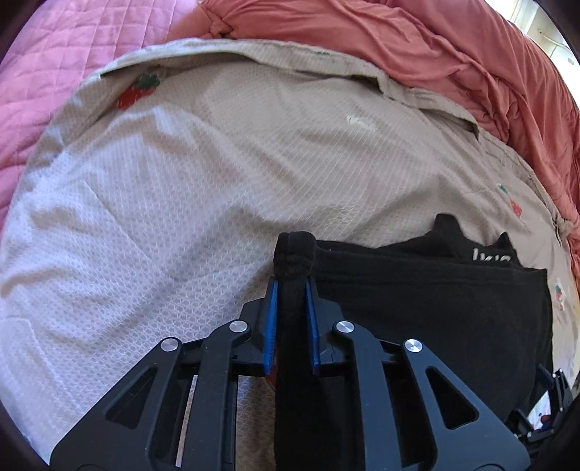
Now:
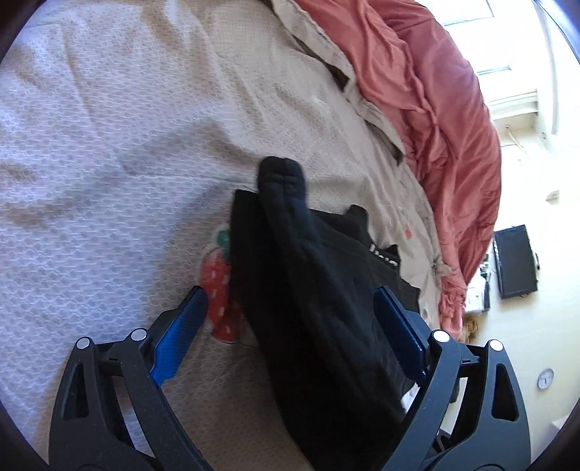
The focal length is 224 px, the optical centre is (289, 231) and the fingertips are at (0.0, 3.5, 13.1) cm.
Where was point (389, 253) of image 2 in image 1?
[498, 249]
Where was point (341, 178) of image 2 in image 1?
[410, 192]
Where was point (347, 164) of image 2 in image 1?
[413, 171]
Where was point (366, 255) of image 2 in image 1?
[460, 271]
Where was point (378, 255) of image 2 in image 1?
[484, 259]
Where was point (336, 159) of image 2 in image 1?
[398, 173]
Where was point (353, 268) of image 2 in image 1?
[435, 300]
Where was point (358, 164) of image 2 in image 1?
[425, 165]
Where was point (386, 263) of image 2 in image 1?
[494, 265]
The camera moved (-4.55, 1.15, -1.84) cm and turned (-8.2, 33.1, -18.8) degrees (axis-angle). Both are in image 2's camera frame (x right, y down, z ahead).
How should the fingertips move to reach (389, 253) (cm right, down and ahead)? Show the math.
Same point in image 1: (498, 249)
Lens distortion: too large to triangulate
Estimated depth: about 30.2 cm
Right of the camera: about 14.6 cm
Down from the camera: about 3.3 cm
Offset = (right, down, depth) - fingertips = (14.6, 3.3, 30.2) - (0.0, 3.5, 13.1) = (14.6, -0.2, 17.1) cm
Is that point where the fingertips would close? no
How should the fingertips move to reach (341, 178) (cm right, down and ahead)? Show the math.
Same point in image 1: (410, 192)
Lens distortion: too large to triangulate
Estimated depth: about 21.3 cm
Right of the camera: about 5.2 cm
Down from the camera: about -5.2 cm
Offset = (right, down, depth) - fingertips = (5.2, -5.2, 21.3) - (0.0, 3.5, 13.1) = (5.2, -8.7, 8.2) cm
Is that point where the fingertips would close? no
